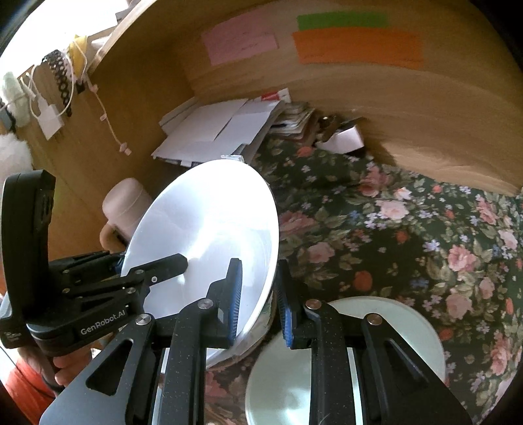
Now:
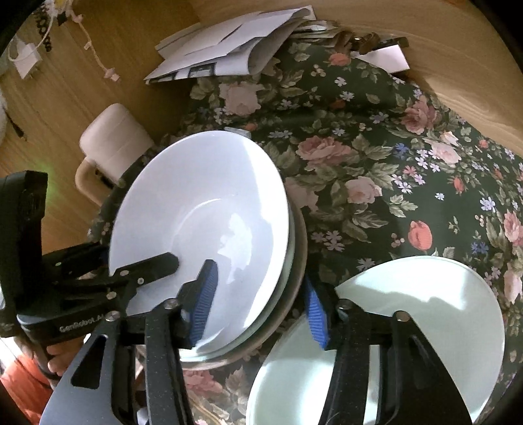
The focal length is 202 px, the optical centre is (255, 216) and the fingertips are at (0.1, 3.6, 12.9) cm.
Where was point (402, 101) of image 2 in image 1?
[356, 176]
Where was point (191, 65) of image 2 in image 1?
[192, 158]
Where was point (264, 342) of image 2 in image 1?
[253, 358]
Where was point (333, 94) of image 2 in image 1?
[300, 178]
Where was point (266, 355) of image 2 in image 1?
[252, 366]
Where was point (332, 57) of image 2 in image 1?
[299, 151]
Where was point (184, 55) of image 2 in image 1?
[186, 143]
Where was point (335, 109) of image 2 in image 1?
[303, 187]
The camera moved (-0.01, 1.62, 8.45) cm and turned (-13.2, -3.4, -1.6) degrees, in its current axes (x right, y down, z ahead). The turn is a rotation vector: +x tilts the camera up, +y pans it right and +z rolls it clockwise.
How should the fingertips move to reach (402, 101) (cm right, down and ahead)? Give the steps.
In image 1: (356, 176)
Lens distortion: too large to triangulate
Depth by eye ≈ 15.8 cm
Right of the camera ≈ 16.9 cm
Down from the camera ≈ -13.2 cm
From the fingertips = (right, down, depth) - fingertips = (16.9, -13.2, 15.8) - (0.1, 3.6, 12.9) = (16.8, -16.8, 2.9) cm
Between the fingers? no
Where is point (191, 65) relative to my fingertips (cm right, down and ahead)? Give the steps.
In image 1: (192, 158)
Lens distortion: too large to triangulate
Depth by eye ≈ 15.2 cm
Right of the camera ≈ -6.5 cm
Down from the camera ≈ -15.0 cm
From the fingertips = (right, down, depth) - fingertips = (-6.5, -15.0, 15.2) - (0.1, 3.6, 12.9) = (-6.6, -18.6, 2.3) cm
Between the fingers? no
